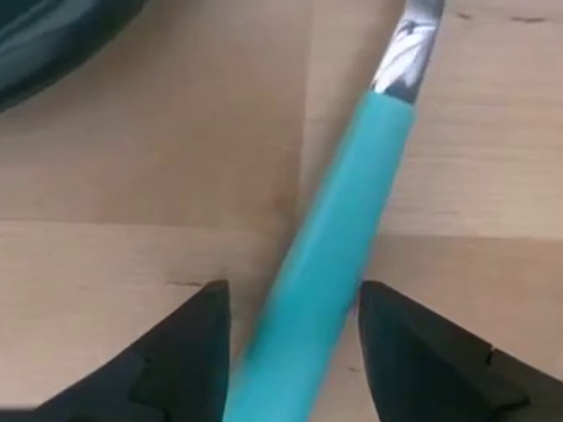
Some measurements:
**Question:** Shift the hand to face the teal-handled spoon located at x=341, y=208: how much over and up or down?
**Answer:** 0.6 centimeters right, 2.4 centimeters up

